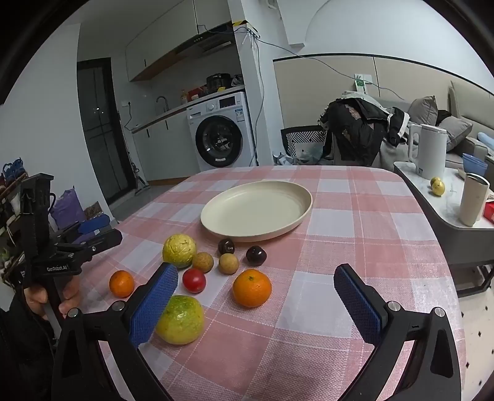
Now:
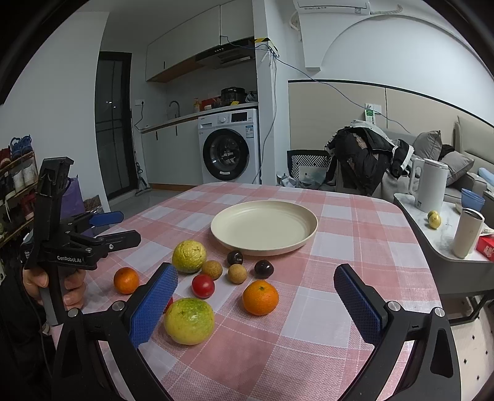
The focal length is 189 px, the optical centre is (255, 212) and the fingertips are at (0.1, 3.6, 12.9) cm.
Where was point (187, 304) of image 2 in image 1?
[171, 303]
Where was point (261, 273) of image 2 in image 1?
[253, 261]
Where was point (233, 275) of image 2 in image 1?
[223, 266]
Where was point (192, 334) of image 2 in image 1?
[179, 334]
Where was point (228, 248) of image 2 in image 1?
[218, 237]
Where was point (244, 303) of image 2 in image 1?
[235, 296]
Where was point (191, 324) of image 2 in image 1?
[176, 324]
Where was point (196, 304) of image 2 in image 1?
[181, 302]
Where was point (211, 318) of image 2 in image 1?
[198, 316]
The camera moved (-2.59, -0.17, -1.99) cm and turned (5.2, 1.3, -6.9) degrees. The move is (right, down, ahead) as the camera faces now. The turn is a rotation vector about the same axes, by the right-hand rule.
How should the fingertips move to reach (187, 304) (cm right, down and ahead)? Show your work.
In image 1: (171, 303)
Lens distortion: too large to triangulate
Depth ~ 16.3 cm
Right of the camera ~ -6.7 cm
Down from the camera ~ 9.2 cm
From the fingertips = (right, down, depth) - fingertips = (-6.7, 9.2, 16.3) - (0.1, 3.6, 12.9) = (-6.8, 5.6, 3.4) cm
Would the fingertips close on that exact spot? no
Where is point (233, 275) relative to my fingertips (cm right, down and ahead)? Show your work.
In image 1: (223, 266)
Lens distortion: small
Without the rotation = (223, 266) rotated by (-5.2, -1.3, 6.9) degrees = (210, 281)
Shift in x = 210 - 233 = -23 px
Pixels from centre = 210 - 255 = -45 px
Depth = (focal length * move right - pixels from centre * move ahead) / shift = (189 * (-2.59) - (-45) * (-1.99)) / (-23) = (-489.51 - 89.55) / (-23) = -579.06 / (-23) = 25.2 cm
Right of the camera ~ -3.1 cm
Down from the camera ~ 8.8 cm
From the fingertips = (right, down, depth) - fingertips = (-3.1, 8.8, 25.2) - (0.1, 3.6, 12.9) = (-3.2, 5.2, 12.3) cm
Would the fingertips close on that exact spot? no
